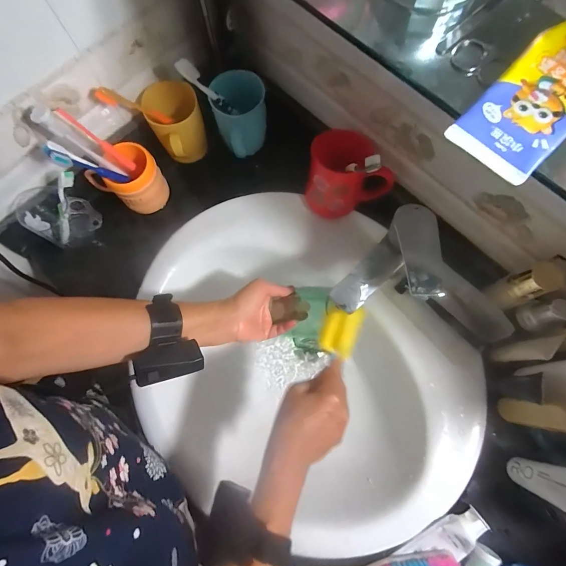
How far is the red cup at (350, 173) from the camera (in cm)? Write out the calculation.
Edge pixels: (307, 182), (394, 181)
Actual size: about 12.9 cm
Apparent size = sqrt((394 - 307)^2 + (182 - 181)^2) = 87 px
Focal length: about 350 px
Distance = focal length * actual size / apparent size = 350 * 12.9 / 87 = 51.9 cm
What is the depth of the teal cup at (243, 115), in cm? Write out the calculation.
Edge pixels: (228, 70), (255, 153)
Actual size: about 13.8 cm
Apparent size = sqrt((255 - 228)^2 + (153 - 70)^2) = 87 px
Distance = focal length * actual size / apparent size = 350 * 13.8 / 87 = 55.5 cm
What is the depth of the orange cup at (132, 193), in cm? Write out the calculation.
Edge pixels: (114, 144), (167, 202)
Actual size: about 12.2 cm
Apparent size = sqrt((167 - 114)^2 + (202 - 144)^2) = 79 px
Distance = focal length * actual size / apparent size = 350 * 12.2 / 79 = 54.1 cm
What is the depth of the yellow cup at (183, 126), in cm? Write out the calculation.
Edge pixels: (158, 81), (196, 161)
Actual size: about 14.2 cm
Apparent size = sqrt((196 - 158)^2 + (161 - 81)^2) = 89 px
Distance = focal length * actual size / apparent size = 350 * 14.2 / 89 = 55.8 cm
